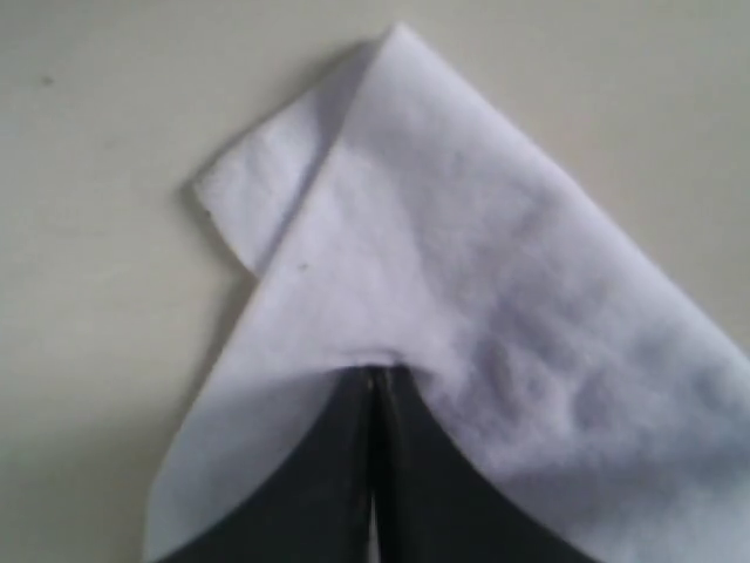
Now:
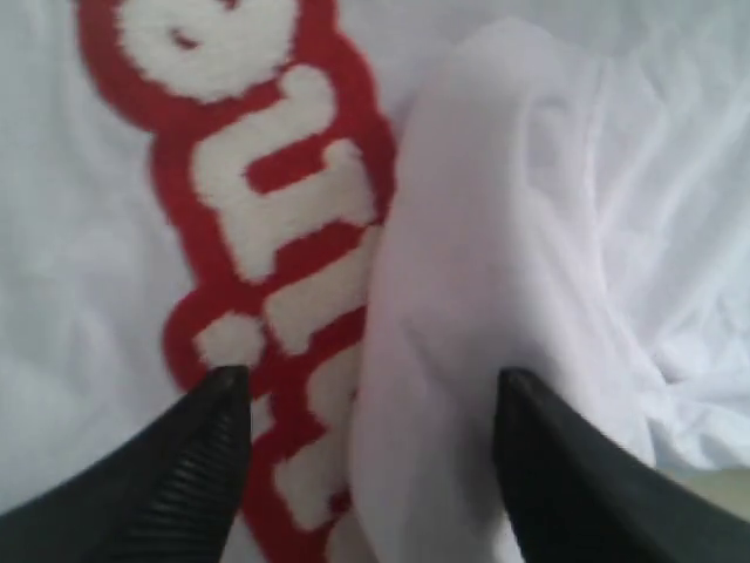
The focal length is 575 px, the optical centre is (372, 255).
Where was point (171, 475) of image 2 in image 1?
on the gripper
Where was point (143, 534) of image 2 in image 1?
on the gripper
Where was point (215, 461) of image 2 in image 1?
on the gripper
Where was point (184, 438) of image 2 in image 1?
on the gripper
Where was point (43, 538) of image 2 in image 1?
on the gripper
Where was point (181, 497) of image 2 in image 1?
on the gripper
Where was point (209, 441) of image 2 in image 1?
on the gripper
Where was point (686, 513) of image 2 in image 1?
on the gripper
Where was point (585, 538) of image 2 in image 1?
on the gripper
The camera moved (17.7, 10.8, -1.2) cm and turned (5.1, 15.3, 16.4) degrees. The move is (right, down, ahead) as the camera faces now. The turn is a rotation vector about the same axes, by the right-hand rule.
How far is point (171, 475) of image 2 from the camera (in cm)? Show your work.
In image 1: it moves with the camera, so can't triangulate
Depth by eye ≈ 7.7 cm
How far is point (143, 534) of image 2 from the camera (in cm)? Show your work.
In image 1: it moves with the camera, so can't triangulate
Depth by eye ≈ 6.7 cm
